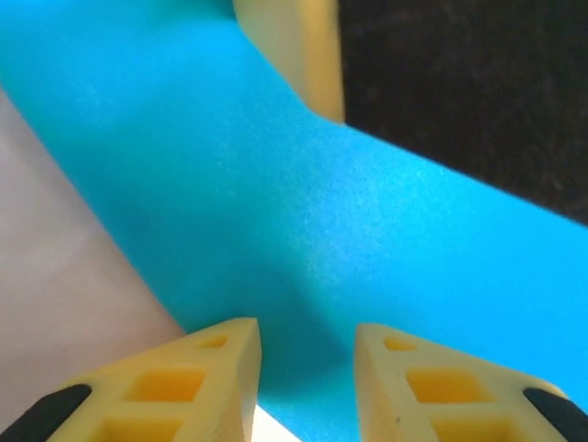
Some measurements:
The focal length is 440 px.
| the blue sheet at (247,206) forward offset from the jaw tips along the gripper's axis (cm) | 0.6 |
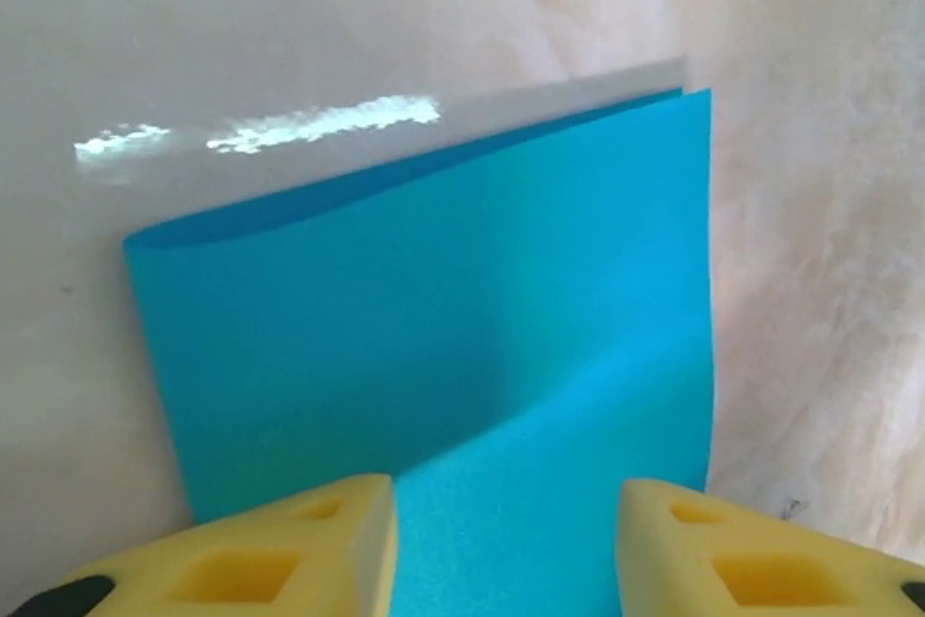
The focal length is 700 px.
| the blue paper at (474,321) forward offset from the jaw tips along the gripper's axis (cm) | 1.6 |
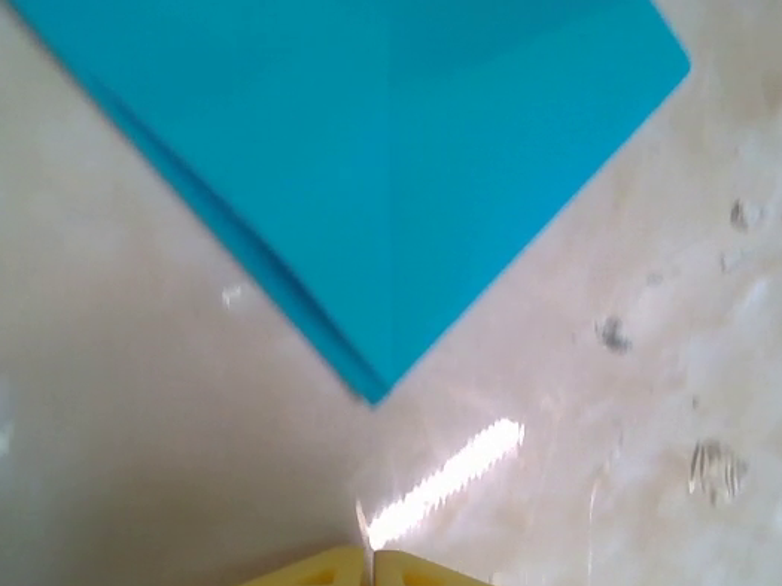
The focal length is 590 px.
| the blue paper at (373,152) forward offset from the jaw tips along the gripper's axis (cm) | 3.1 |
